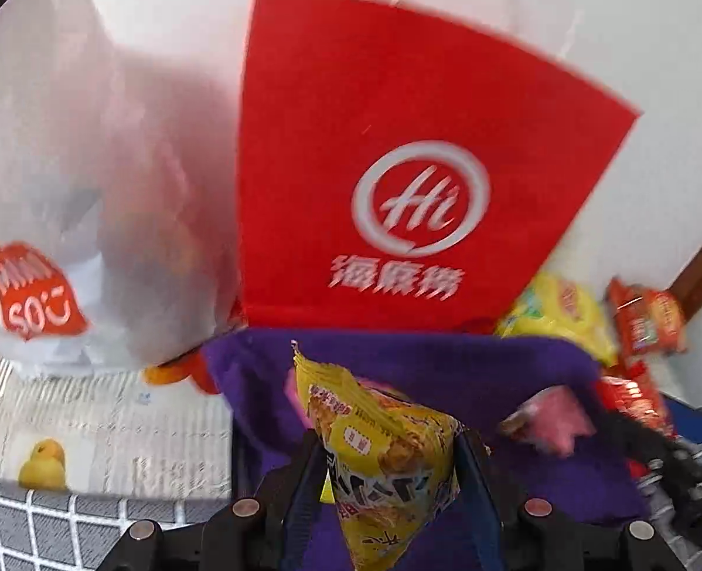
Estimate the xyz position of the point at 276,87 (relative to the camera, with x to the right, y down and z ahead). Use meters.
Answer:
(-0.039, -0.101, 0.160)

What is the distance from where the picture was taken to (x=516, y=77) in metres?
0.156

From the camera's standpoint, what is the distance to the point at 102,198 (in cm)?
15.4

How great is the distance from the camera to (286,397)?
0.262 metres

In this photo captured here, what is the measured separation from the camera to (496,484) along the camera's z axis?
7.3cm

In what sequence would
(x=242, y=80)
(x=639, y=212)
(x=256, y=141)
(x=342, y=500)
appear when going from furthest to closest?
(x=639, y=212)
(x=256, y=141)
(x=242, y=80)
(x=342, y=500)

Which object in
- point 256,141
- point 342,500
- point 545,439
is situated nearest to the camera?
point 342,500

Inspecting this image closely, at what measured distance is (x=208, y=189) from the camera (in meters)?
0.282

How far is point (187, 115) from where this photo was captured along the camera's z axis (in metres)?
0.252

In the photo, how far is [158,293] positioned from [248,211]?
84 millimetres

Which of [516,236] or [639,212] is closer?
[516,236]

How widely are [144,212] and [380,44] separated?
15.9cm

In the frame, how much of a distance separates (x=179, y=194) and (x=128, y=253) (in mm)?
65

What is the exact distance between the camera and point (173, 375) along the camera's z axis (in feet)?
0.877

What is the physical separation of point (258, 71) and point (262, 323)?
19.0 cm

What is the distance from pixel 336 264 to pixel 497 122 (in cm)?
14.1

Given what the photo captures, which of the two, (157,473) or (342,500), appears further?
(157,473)

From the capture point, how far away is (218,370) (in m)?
0.238

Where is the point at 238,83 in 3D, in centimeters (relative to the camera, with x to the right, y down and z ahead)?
(-9.1, -16.3, 24.3)

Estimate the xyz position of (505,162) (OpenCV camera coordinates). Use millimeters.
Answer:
(91, -78, 196)

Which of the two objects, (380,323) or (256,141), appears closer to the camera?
(256,141)

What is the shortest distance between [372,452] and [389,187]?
0.162 m

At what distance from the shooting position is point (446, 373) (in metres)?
0.302
